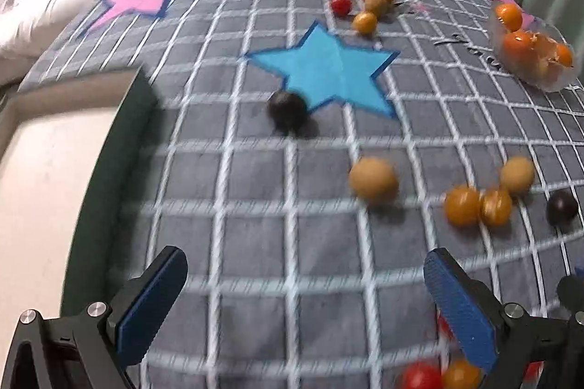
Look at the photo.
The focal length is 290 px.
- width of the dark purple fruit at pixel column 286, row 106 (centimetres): 2.6
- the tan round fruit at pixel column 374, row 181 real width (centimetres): 2.6
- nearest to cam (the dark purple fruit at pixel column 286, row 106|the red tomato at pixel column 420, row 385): red tomato
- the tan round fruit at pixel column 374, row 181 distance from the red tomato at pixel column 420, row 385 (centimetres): 10.4
